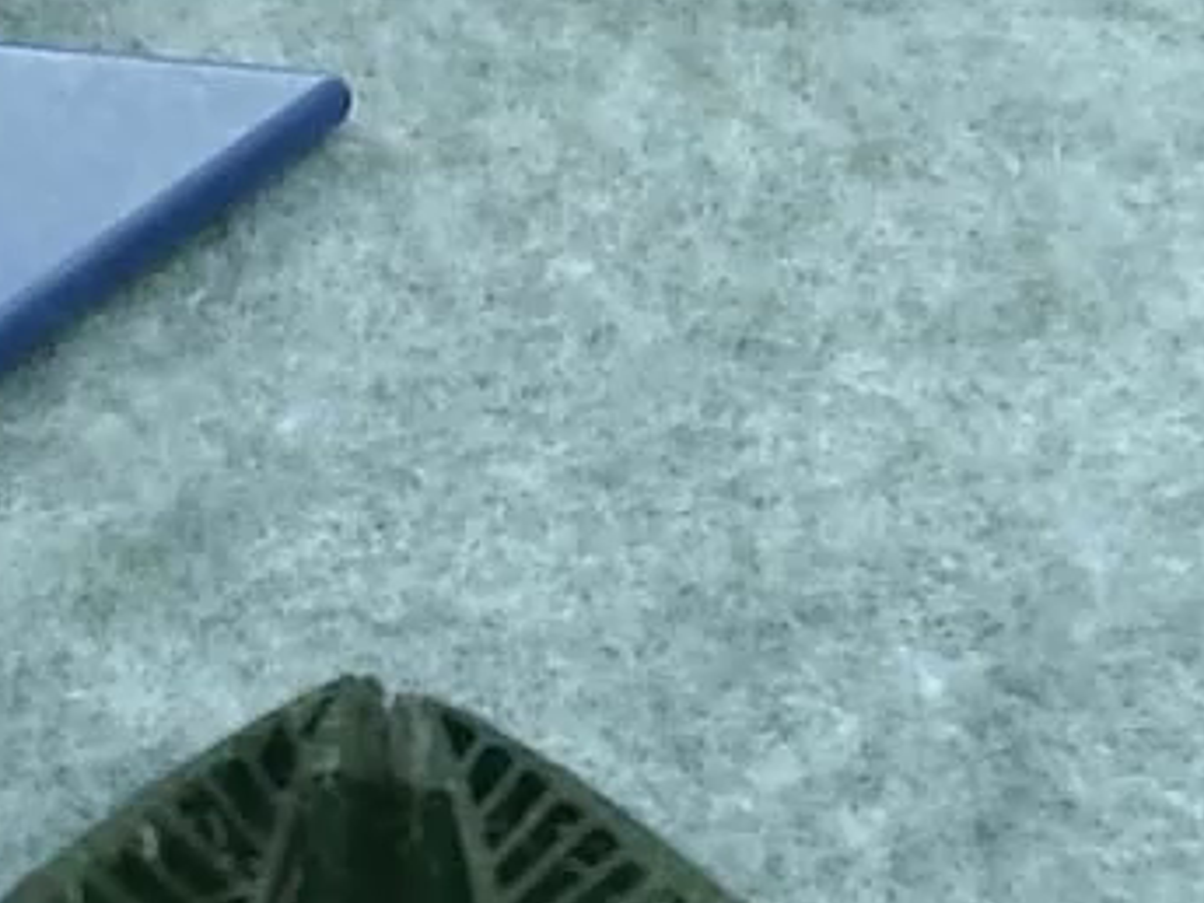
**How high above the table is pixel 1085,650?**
Its height is 0.0 centimetres.

